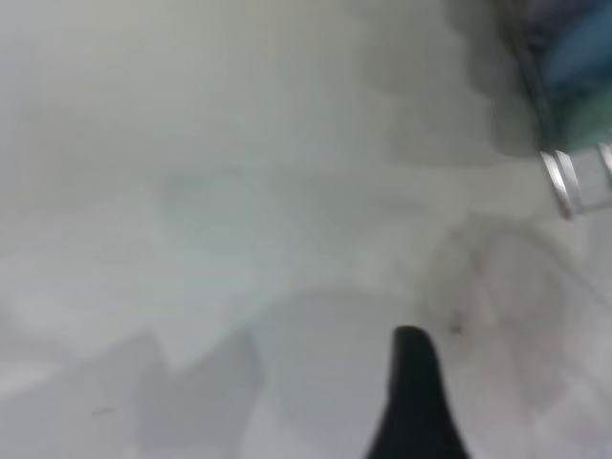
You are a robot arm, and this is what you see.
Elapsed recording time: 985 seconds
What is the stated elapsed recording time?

The stated elapsed recording time is 985 seconds.

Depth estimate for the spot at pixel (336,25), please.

0.276 m

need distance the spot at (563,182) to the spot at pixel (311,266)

0.182 m

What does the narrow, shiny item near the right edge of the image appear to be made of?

It appears to be made of metal or another shiny, reflective material.

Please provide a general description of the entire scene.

The image is a blurry close-up view of a pale, mostly empty surface with soft grey shadows across it. A dark, rounded object extends upward from the bottom edge, and a partly visible object with blue and green colouring and a shiny end occupies the upper right corner.

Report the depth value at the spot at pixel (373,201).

0.271 m

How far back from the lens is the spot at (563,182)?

0.343 m

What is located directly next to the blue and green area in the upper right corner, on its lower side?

A shiny, silvery frame-like part

